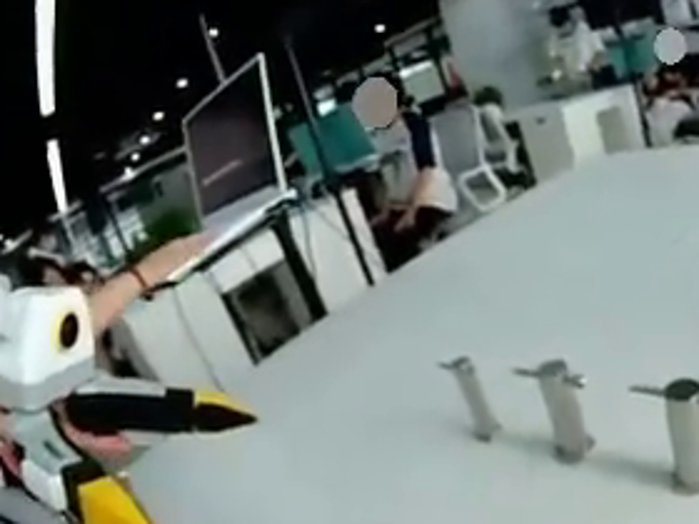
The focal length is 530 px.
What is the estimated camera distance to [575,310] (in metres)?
0.474

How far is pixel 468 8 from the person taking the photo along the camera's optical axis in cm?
529.4

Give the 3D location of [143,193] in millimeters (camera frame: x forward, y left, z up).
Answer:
(5002, 2087, 722)

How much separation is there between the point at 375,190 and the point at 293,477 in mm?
2366

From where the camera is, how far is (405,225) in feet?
8.537

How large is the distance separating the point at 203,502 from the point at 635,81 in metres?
4.271

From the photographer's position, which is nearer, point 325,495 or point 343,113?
point 325,495

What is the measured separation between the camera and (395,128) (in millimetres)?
2505

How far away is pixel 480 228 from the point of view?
0.916 m

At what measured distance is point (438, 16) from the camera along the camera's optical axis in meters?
5.421

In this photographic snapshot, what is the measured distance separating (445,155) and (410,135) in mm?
522

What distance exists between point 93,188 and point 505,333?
517.6 cm

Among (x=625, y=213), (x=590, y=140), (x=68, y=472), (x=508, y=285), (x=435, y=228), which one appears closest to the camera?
(x=68, y=472)

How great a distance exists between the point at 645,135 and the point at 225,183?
12.454 feet

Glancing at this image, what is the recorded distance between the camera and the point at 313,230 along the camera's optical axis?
242.7 centimetres

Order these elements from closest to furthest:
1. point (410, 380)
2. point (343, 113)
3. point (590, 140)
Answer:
1. point (410, 380)
2. point (343, 113)
3. point (590, 140)

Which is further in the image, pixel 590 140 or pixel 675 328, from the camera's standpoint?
pixel 590 140

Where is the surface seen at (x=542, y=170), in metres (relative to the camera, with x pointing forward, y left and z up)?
(3.585, -1.342, 0.679)

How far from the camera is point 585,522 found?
238 millimetres

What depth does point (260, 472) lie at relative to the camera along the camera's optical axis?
44.6cm

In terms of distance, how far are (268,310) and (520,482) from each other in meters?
2.747

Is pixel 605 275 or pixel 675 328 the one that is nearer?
pixel 675 328

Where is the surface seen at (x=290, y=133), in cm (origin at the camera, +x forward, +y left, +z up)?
(218.3, 26.5, 53.4)
